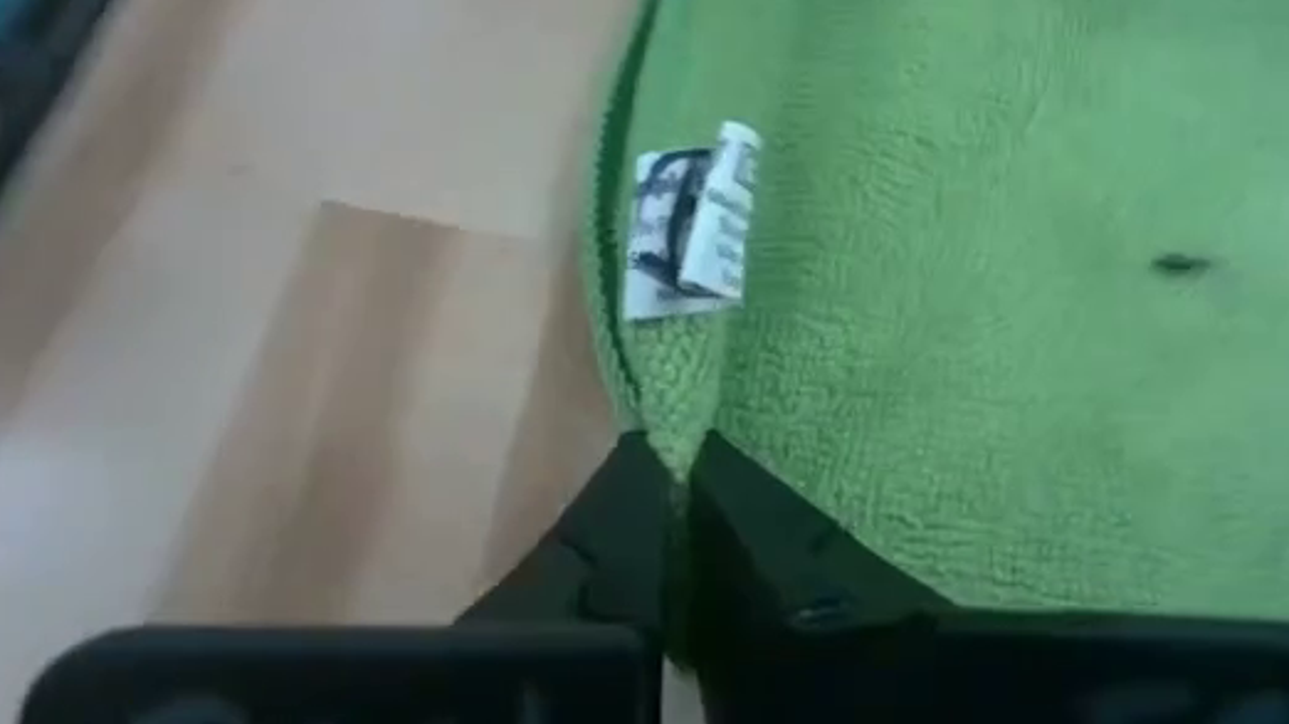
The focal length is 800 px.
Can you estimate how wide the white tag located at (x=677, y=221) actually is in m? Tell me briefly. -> The white tag located at (x=677, y=221) is approximately 0.017 meters in width.
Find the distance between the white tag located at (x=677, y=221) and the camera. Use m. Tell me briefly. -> From the lens, the white tag located at (x=677, y=221) is about 0.117 meters away.
